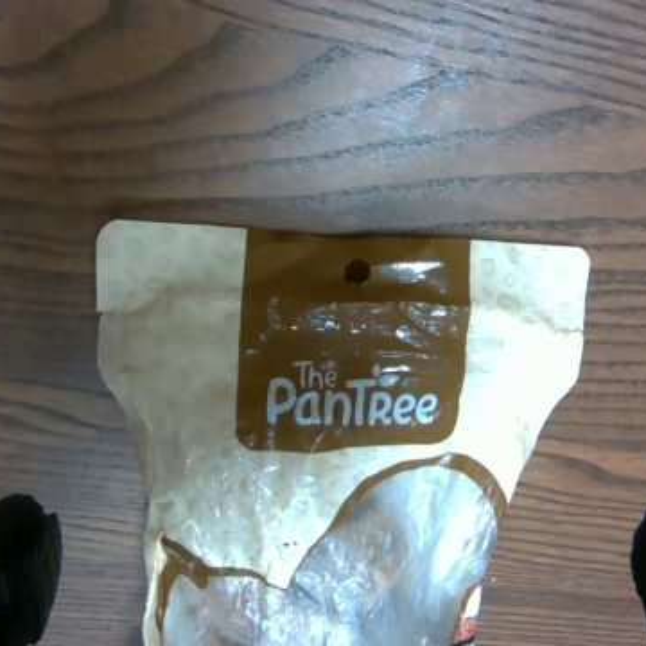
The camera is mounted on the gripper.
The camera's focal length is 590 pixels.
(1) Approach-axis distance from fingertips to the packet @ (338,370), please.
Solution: The packet @ (338,370): 7.9 centimetres.
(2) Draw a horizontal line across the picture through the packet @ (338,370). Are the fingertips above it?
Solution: No.
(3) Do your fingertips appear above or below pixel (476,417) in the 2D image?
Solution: In the 2D image, the fingertips are below pixel (476,417).
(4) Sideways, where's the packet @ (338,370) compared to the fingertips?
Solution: It's 0.4 centimetres right.
